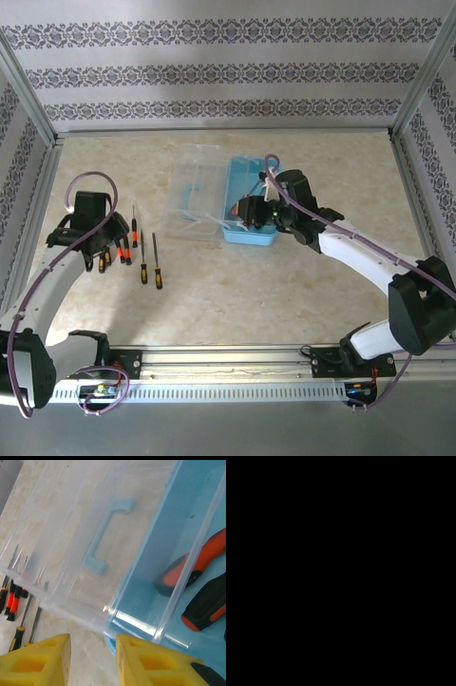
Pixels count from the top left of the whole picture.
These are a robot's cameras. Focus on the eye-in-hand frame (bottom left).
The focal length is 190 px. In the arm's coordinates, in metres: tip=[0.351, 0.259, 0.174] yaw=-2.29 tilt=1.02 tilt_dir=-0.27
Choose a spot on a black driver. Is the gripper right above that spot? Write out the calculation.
Black driver: pixel (216, 598)
Where the gripper would land: (176, 650)
Offset right in the picture ≈ 0.051 m
Offset up in the picture ≈ 0.043 m
Picture right, in the arm's axes = (cos(yaw), sin(yaw)) = (cos(-2.29), sin(-2.29)) = (-0.659, -0.752)
Picture up, in the arm's axes = (-sin(yaw), cos(yaw)) = (0.752, -0.659)
Move = offset right × picture right + offset up × picture up = 0.051 × (-0.659, -0.752) + 0.043 × (0.752, -0.659) = (-0.001, -0.067) m
Goal = tip + move = (0.351, 0.259) + (-0.001, -0.067) = (0.350, 0.192) m
Length of the move = √((-0.001)² + (-0.067)²) = 0.067 m
Lined up (within 0.02 m)? 0.067 ≥ 0.02, so no
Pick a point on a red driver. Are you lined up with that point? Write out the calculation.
Red driver: pixel (202, 561)
Where the gripper would land: (176, 650)
Offset right in the picture ≈ 0.048 m
Offset up in the picture ≈ 0.087 m
Picture right, in the arm's axes = (cos(yaw), sin(yaw)) = (cos(-2.29), sin(-2.29)) = (-0.659, -0.752)
Picture up, in the arm's axes = (-sin(yaw), cos(yaw)) = (0.752, -0.659)
Move = offset right × picture right + offset up × picture up = 0.048 × (-0.659, -0.752) + 0.087 × (0.752, -0.659) = (0.034, -0.093) m
Goal = tip + move = (0.351, 0.259) + (0.034, -0.093) = (0.385, 0.166) m
Length of the move = √(0.034² + (-0.093)²) = 0.099 m
Lined up (within 0.02 m)? 0.099 ≥ 0.02, so no
